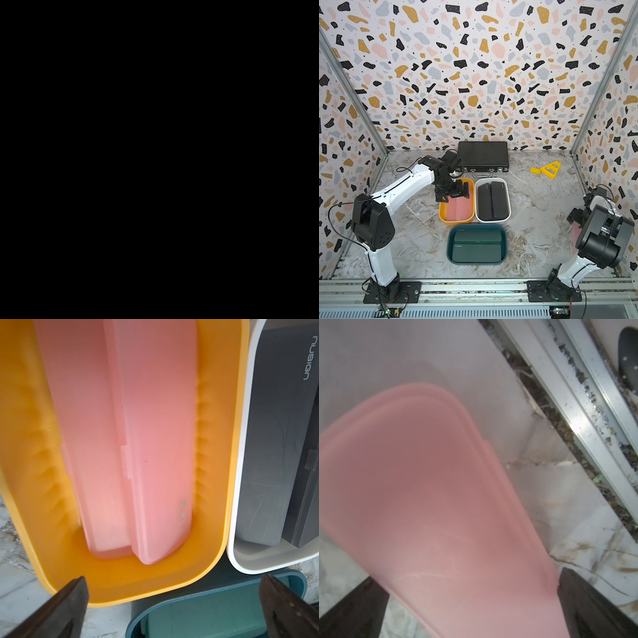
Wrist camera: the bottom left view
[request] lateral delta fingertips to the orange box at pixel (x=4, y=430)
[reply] left by 11.1cm
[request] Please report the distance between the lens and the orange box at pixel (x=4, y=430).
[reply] around 11.7cm
